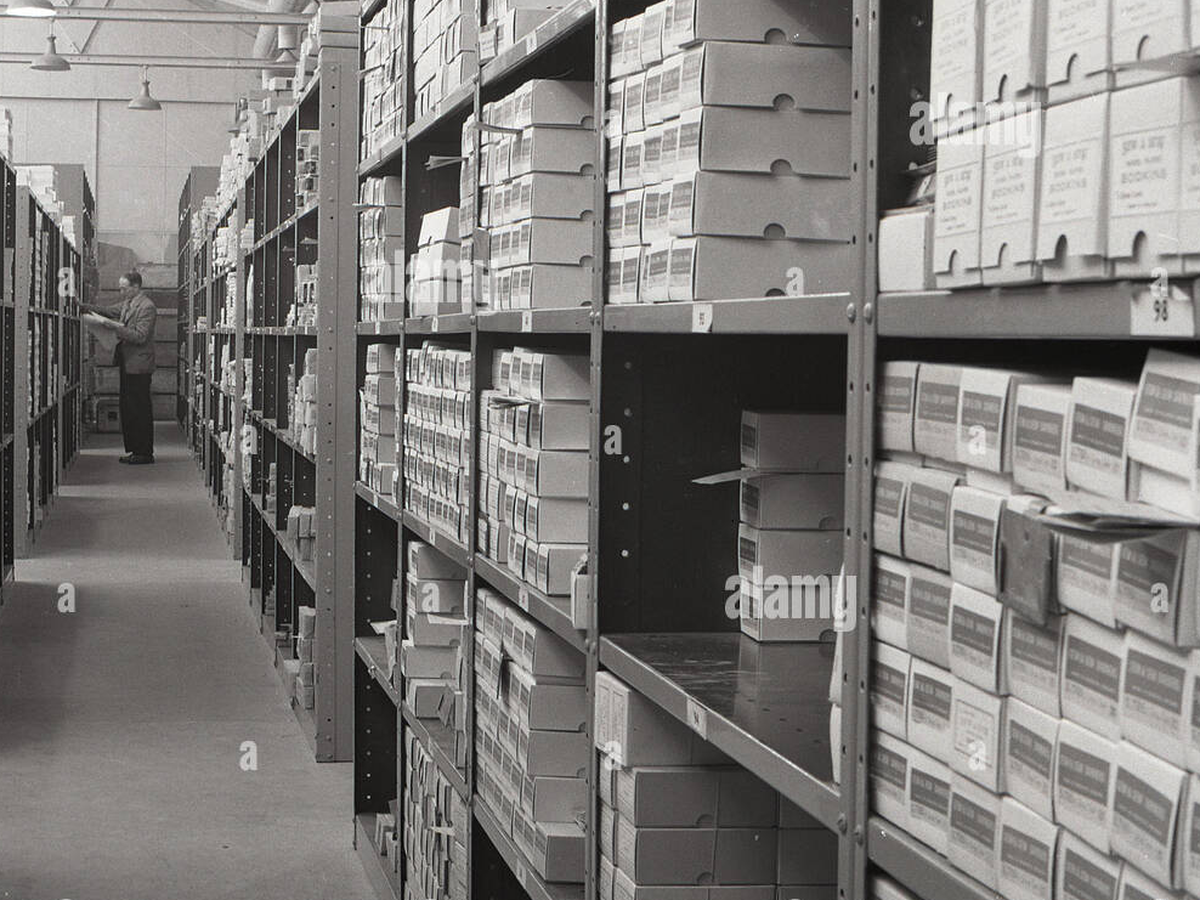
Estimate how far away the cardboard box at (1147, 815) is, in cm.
123.0
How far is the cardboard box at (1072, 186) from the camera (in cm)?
131.4
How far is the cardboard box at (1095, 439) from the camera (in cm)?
131.5
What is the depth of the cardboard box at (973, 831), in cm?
145.3
